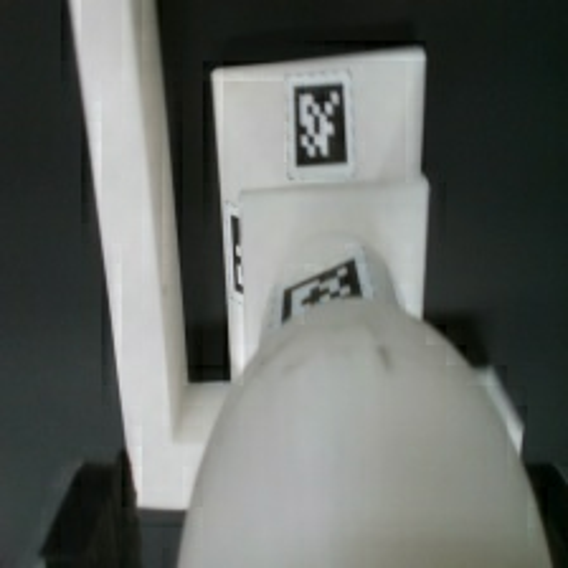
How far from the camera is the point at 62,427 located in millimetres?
206

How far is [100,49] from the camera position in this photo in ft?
0.46

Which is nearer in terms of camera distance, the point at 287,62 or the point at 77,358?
the point at 287,62

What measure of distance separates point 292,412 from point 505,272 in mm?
161

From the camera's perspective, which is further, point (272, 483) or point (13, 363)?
point (13, 363)

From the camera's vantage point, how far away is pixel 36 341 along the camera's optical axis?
0.643 feet

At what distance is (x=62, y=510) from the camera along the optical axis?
70mm

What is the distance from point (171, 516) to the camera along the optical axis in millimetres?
218

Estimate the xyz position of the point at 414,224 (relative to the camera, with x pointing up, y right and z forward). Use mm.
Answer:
(9, 39, 123)

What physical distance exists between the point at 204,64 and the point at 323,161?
0.183 ft

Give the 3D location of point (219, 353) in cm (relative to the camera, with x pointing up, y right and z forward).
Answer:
(-2.1, -3.4, 19.8)

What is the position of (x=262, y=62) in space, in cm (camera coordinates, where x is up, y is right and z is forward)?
(5.2, -1.1, 17.0)

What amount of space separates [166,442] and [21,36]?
0.11 m

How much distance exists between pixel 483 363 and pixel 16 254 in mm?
226

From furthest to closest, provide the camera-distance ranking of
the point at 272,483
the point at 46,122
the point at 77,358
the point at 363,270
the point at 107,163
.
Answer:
the point at 77,358
the point at 46,122
the point at 107,163
the point at 363,270
the point at 272,483

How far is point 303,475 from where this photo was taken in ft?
0.21

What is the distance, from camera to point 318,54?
17.0cm

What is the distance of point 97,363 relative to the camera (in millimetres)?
199

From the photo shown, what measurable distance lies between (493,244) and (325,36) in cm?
9.6

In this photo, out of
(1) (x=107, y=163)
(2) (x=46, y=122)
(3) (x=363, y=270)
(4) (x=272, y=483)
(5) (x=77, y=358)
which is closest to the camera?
(4) (x=272, y=483)

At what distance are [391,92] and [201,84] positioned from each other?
8.0 cm

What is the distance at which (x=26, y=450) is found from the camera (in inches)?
8.23

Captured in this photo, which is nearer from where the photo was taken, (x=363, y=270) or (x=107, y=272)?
(x=363, y=270)
